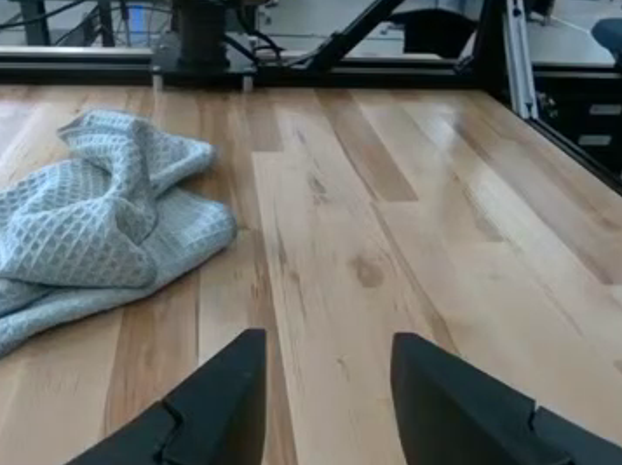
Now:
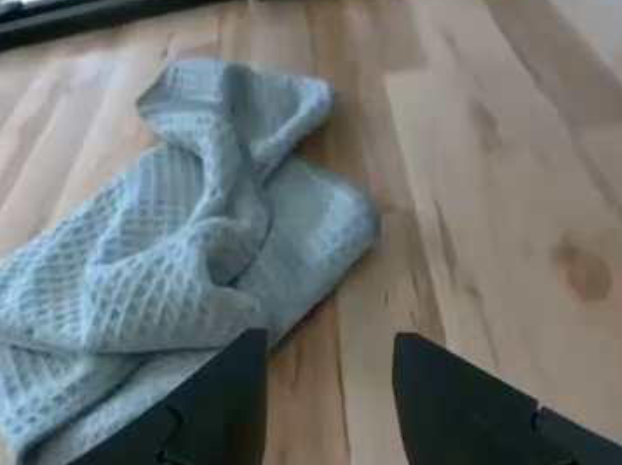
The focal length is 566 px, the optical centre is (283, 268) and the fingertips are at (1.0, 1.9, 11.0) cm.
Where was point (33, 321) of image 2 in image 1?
out of view
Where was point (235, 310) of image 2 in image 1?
[129, 253]
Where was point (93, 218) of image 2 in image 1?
[15, 196]
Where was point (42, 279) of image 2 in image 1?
out of view
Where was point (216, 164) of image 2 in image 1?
[124, 169]
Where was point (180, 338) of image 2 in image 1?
[82, 271]
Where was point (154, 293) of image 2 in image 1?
[71, 232]
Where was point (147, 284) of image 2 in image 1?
[66, 225]
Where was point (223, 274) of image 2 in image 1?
[125, 230]
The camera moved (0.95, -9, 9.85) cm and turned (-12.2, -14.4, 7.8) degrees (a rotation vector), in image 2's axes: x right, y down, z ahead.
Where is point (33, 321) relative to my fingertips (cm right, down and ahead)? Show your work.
Same point in image 1: out of view, so can't triangulate
Depth ≈ 29.4 cm
Right of the camera = (x − centre x) × depth ÷ focal length = (33 − 283) × 29.4 ÷ 566 = -13.0 cm
Down from the camera = (y − centre y) × depth ÷ focal length = (321 − 268) × 29.4 ÷ 566 = 2.8 cm
From the fingertips = (right, down, depth) − fingertips = (-13.0, 2.8, 29.4) − (1.0, 1.9, 11.0) = (-14.0, 0.9, 18.4) cm
Would closing now pinch that exact spot? no
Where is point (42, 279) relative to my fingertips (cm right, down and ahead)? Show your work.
Same point in image 1: out of view, so can't triangulate
Depth ≈ 30.7 cm
Right of the camera = (x − centre x) × depth ÷ focal length = (42 − 283) × 30.7 ÷ 566 = -13.1 cm
Down from the camera = (y − centre y) × depth ÷ focal length = (279 − 268) × 30.7 ÷ 566 = 0.6 cm
From the fingertips = (right, down, depth) − fingertips = (-13.1, 0.6, 30.7) − (1.0, 1.9, 11.0) = (-14.1, -1.3, 19.7) cm
Would closing now pinch that exact spot? no
